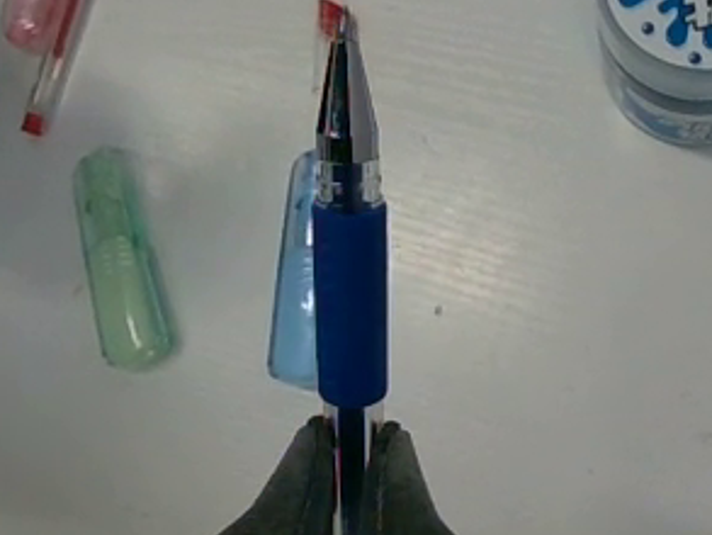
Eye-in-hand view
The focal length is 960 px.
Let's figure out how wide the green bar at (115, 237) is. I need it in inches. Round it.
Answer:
roughly 1 in
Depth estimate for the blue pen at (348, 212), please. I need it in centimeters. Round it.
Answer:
roughly 13 cm
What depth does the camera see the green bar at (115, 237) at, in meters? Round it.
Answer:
roughly 0.36 m
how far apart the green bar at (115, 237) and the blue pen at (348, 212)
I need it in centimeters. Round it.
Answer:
roughly 26 cm
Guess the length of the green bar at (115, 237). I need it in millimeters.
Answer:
roughly 87 mm
